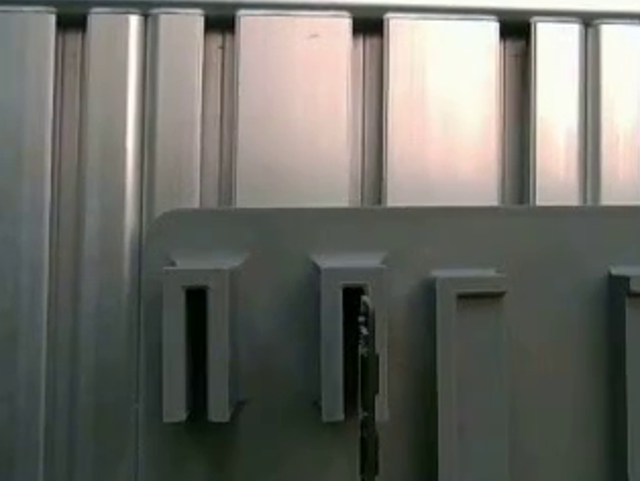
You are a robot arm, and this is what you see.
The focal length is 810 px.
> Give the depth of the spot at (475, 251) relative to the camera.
~208 mm.
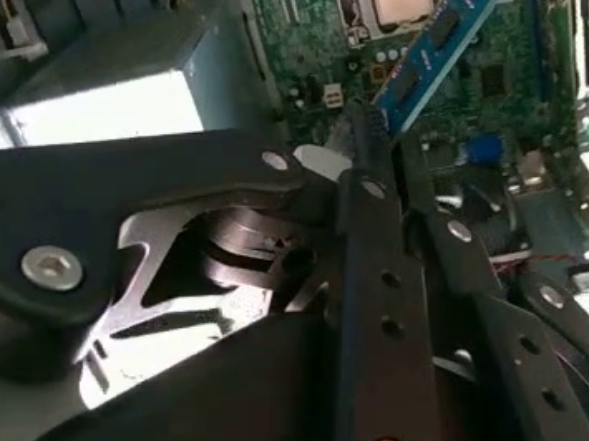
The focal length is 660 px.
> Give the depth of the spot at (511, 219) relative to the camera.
~330 mm.
